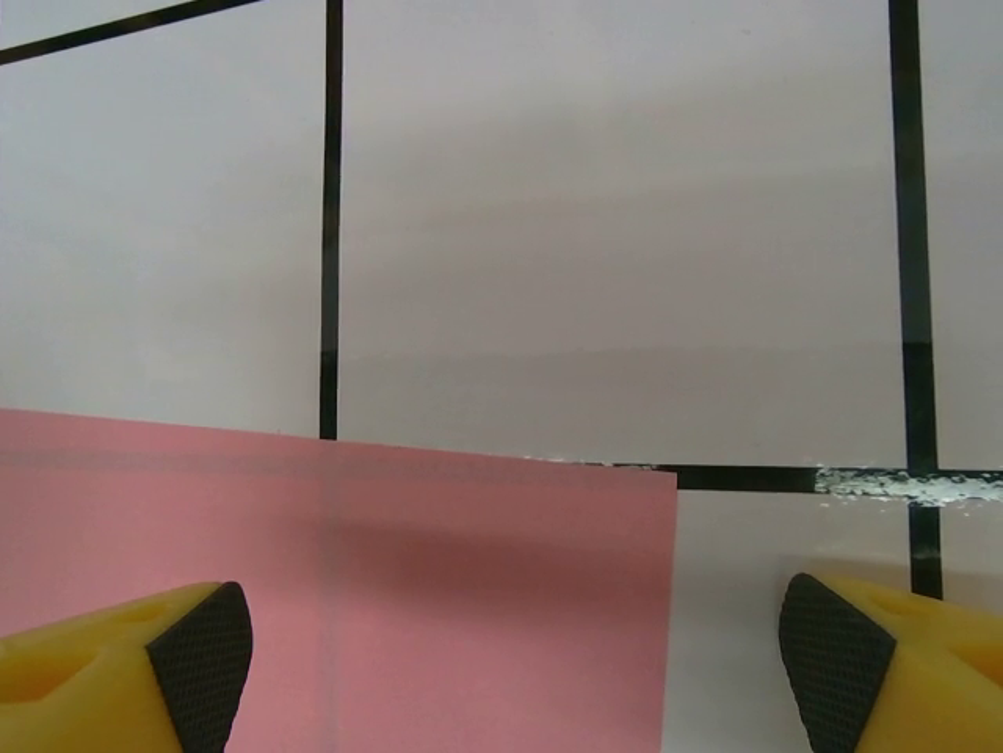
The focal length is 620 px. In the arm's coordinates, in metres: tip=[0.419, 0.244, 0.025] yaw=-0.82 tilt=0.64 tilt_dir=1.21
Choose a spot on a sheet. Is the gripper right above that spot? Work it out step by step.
Sheet: pixel (470, 565)
Spot straight below the gripper: (539, 590)
Error right in the picture ≈ -0.013 m
Error up in the picture ≈ 0.004 m
Picture right, in the arm's axes = (cos(yaw), sin(yaw)) = (cos(-0.82), sin(-0.82)) = (0.682, -0.731)
Picture up, in the arm's axes = (-sin(yaw), cos(yaw)) = (0.731, 0.682)
Move = error right × picture right + error up × picture up = -0.013 × (0.682, -0.731) + 0.004 × (0.731, 0.682) = (-0.006, 0.012) m
Goal = tip + move = (0.419, 0.244) + (-0.006, 0.012) = (0.413, 0.256) m
Length of the move = √((-0.006)² + 0.012²) = 0.013 m
Lined up (within 0.02 m)? 0.013 < 0.02, so yes
